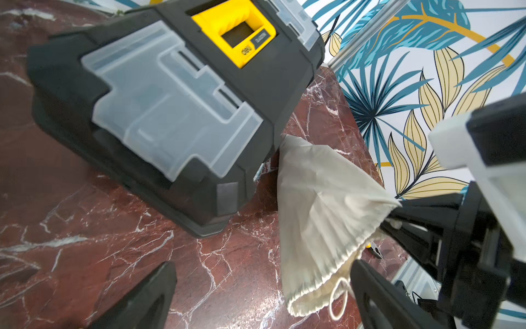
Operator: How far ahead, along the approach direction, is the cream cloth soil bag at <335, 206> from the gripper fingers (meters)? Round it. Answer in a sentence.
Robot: Only counting the approach direction, the cream cloth soil bag at <335, 206> is forward of the fingertip plane by 0.12 m.
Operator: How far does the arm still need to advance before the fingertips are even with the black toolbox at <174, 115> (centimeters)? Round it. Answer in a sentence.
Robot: Projected onto the approach axis, the distance from the fingertips to the black toolbox at <174, 115> comes to 9 cm.
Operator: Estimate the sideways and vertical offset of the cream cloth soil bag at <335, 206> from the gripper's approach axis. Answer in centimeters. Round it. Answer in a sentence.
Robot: Aligning the claw with the cream cloth soil bag at <335, 206> in the gripper frame takes 9 cm right and 6 cm down.
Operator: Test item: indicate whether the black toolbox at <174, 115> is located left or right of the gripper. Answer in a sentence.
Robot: Compared with the jaws, the black toolbox at <174, 115> is off to the left.
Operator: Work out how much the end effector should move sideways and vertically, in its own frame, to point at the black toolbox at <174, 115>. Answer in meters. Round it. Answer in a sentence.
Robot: To center the black toolbox at <174, 115> on the tool axis, the gripper moves 0.07 m left and 0.05 m up.
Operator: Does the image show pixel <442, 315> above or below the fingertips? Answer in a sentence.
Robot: In the image, pixel <442, 315> is below the fingertips.
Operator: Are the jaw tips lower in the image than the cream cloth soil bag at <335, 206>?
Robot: Yes.
